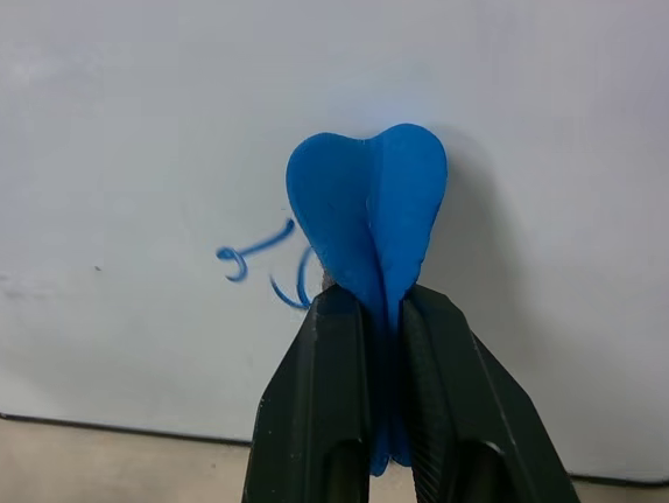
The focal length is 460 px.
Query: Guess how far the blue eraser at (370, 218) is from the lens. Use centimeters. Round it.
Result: roughly 10cm
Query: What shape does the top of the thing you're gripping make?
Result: Roughly a heart shape
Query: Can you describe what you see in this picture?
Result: Dark gripper jaws are pinching a soft-looking blue object in front of a whitish surface with a few blue marks on it.
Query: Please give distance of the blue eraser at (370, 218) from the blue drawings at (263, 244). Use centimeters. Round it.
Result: roughly 4cm
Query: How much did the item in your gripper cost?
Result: Can't tell from a photo
